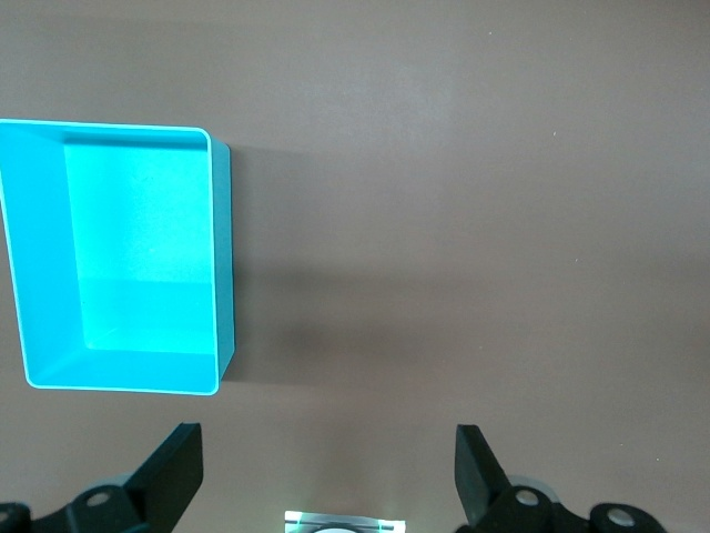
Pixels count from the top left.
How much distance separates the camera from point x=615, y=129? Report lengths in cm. 55.8 cm
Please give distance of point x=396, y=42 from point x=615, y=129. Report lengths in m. 0.306 m
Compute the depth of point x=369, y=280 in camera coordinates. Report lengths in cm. 60.7 cm
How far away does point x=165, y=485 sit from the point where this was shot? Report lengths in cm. 12.1 cm
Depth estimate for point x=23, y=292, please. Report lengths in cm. 51.6 cm
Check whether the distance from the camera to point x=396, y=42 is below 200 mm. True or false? false
